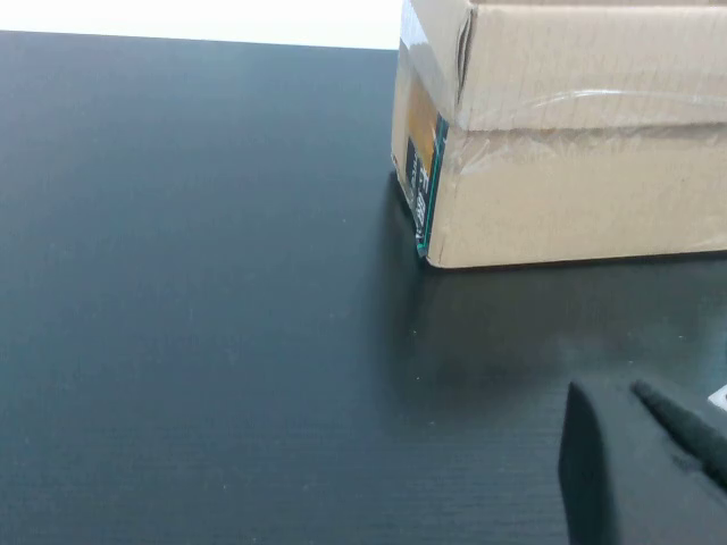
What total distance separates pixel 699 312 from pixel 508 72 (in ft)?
0.516

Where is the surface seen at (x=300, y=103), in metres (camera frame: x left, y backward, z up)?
(0.042, -0.489, 0.127)

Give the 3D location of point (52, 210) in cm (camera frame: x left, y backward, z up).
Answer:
(16.9, -38.2, 3.9)

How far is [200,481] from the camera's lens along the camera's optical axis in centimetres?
25.5

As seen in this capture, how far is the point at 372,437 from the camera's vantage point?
271 mm

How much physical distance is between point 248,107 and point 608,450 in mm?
438

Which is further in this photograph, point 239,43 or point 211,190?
point 239,43

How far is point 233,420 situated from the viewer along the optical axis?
0.906ft

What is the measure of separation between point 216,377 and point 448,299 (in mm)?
117

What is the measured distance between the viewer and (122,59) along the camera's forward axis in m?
0.539

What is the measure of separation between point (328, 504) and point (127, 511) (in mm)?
71

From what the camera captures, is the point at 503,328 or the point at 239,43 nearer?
the point at 503,328

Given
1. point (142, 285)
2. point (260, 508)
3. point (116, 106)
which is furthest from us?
point (116, 106)

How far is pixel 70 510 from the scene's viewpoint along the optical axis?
0.805ft

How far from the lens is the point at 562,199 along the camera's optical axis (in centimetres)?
33.2

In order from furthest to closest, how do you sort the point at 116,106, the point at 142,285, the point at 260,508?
the point at 116,106 → the point at 142,285 → the point at 260,508

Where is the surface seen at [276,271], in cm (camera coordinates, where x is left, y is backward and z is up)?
(4.2, -34.7, 0.5)

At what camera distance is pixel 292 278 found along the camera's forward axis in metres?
0.343

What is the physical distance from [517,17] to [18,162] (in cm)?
31.0

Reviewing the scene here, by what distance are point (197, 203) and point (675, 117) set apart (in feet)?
0.818

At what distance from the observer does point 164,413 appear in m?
0.278

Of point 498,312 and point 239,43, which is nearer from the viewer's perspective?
point 498,312

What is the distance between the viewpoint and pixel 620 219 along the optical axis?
13.73 inches
